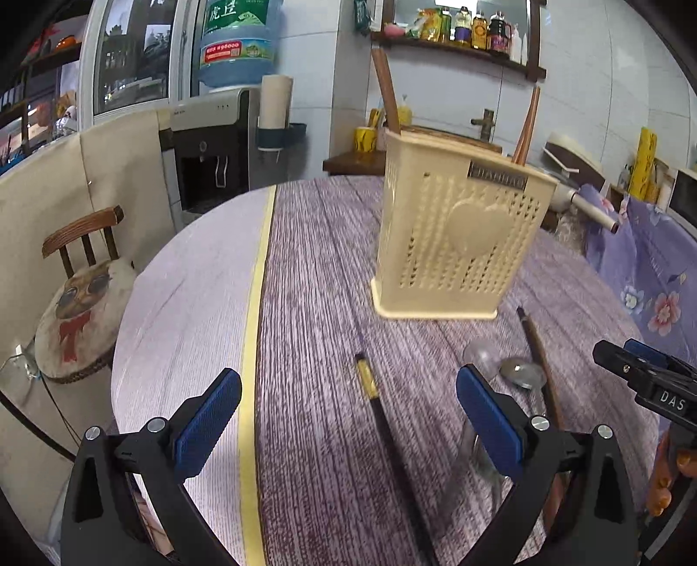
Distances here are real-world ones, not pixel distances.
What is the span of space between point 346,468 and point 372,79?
1321 mm

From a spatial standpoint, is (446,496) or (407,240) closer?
(446,496)

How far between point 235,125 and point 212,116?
89 mm

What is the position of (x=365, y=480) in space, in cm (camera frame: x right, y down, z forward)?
(1.0, 11.2, 13.0)

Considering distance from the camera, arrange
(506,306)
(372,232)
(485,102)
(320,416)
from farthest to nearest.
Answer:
(485,102), (372,232), (506,306), (320,416)

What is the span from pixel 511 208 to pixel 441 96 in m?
1.10

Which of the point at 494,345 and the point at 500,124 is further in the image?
the point at 500,124

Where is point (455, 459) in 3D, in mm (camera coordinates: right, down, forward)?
(70, 109, 140)

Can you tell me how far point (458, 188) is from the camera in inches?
6.39

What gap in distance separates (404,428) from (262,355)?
0.388 ft

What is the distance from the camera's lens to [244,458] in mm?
132

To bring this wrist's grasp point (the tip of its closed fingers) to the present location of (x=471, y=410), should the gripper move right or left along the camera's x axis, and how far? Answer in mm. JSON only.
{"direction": "right", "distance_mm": 48}

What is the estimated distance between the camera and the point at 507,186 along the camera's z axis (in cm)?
15.9

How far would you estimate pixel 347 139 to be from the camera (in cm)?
92.3

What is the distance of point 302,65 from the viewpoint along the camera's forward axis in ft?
2.13

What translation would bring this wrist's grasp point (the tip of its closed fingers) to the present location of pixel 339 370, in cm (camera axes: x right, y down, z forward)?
(-0.7, 2.3, 6.3)

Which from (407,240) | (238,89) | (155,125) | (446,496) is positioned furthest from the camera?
(155,125)

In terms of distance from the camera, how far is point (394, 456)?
143 mm

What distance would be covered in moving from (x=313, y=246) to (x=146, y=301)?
0.21 meters

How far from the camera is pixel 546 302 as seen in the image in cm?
28.2

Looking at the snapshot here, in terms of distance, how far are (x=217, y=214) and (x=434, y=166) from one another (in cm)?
37.1

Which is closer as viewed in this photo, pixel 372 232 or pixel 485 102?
pixel 372 232

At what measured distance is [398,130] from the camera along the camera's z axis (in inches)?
7.28

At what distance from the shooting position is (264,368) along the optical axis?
0.19m

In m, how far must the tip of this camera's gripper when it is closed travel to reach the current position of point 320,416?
0.06

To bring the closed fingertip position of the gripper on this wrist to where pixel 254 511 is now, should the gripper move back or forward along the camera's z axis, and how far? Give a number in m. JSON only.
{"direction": "back", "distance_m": 0.024}

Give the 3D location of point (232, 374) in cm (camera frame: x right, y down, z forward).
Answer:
(-4.8, 3.4, 9.9)
